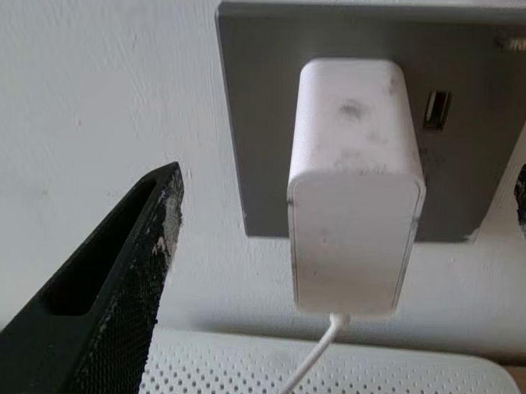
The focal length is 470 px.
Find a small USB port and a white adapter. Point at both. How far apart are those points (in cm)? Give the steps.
Small USB port: at (439, 98), depth ≈ 13.4 cm
White adapter: at (356, 180), depth ≈ 9.9 cm
Gap in the image plane ≈ 3.7 cm
Depth gap = 13.4 - 9.9 = 3.5 cm
Straight-line distance = √(gap in the image plane² + depth gap²) = √(3.7² + 3.5²) = 5.1 cm
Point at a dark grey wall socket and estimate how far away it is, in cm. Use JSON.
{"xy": [470, 53], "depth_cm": 12.4}
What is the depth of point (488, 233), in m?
0.188
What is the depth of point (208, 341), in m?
0.235
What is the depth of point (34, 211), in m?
0.190
